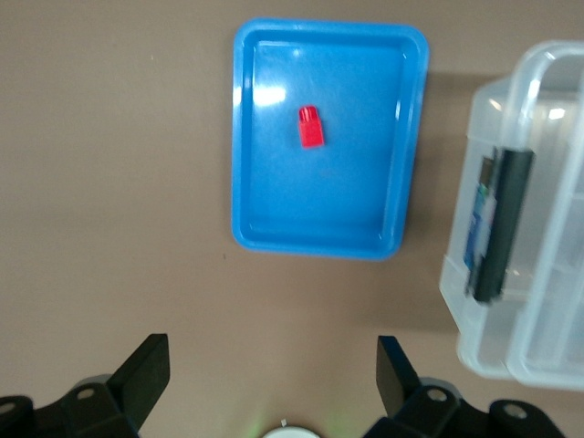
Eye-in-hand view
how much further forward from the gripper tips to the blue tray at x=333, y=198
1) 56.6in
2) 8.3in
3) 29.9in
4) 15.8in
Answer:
4) 15.8in
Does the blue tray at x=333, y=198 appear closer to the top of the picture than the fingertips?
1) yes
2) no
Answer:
1) yes
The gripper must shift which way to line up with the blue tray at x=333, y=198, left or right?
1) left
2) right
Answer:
2) right
